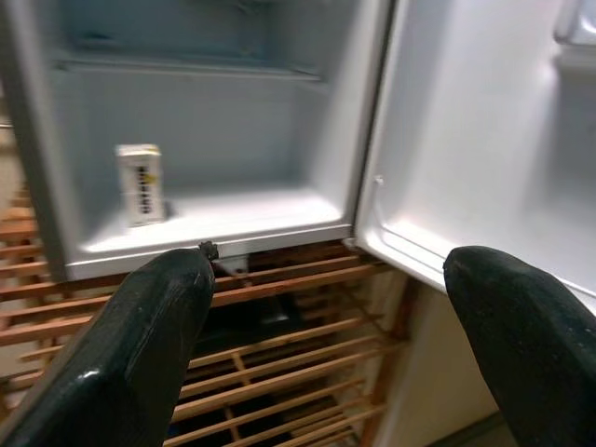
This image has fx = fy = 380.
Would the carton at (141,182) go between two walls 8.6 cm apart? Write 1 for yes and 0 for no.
1
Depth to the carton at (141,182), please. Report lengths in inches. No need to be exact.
18 in.
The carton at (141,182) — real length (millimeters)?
99 mm.
